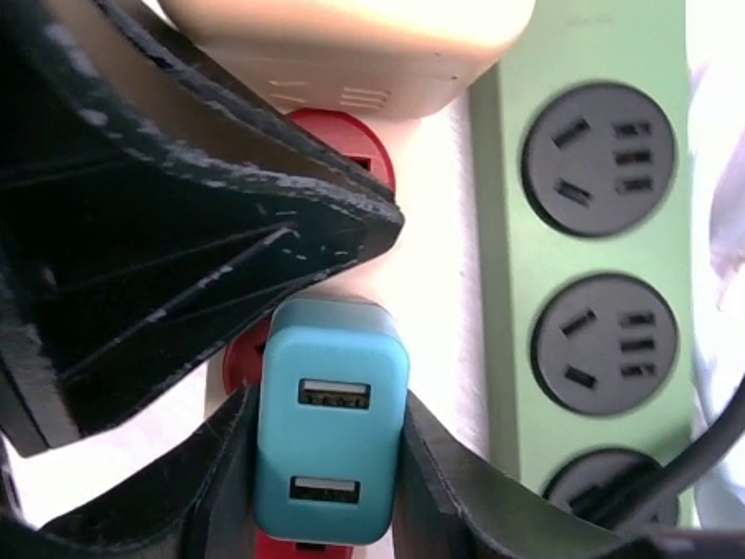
Which sideways direction, right or left, would bring the gripper nearer to the green power strip as the camera sees it?
right
A scan reads the image's pixels row by row starting from the bottom. Which does it reach first, the green power strip or the teal plug?
the teal plug
Asked to hand over the left-hand one of the two as seen in the picture, which would you give, the teal plug or the green power strip?
the teal plug
